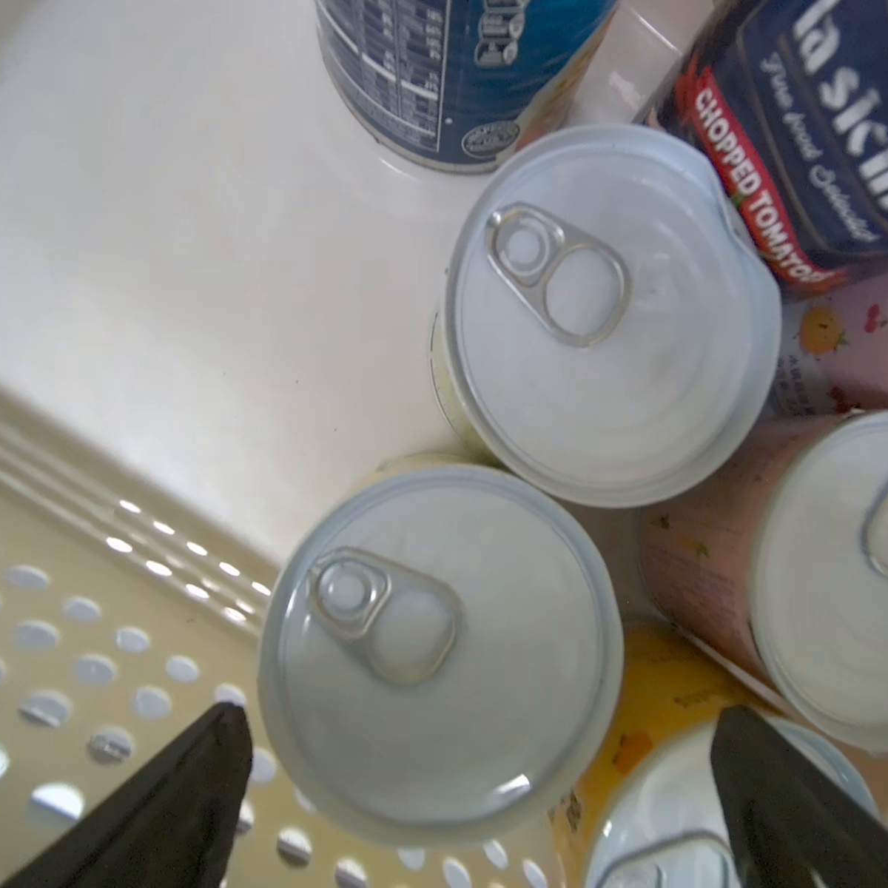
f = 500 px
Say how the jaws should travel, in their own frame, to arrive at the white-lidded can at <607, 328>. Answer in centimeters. Go 3 cm right, 6 cm up and 5 cm forward.
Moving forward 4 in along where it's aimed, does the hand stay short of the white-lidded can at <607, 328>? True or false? false
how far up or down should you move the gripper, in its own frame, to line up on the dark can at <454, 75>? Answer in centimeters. In the gripper frame, the vertical correction needed to align with the dark can at <454, 75> is 11 cm up.
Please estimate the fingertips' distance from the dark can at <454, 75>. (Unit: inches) My estimate: 5 in.
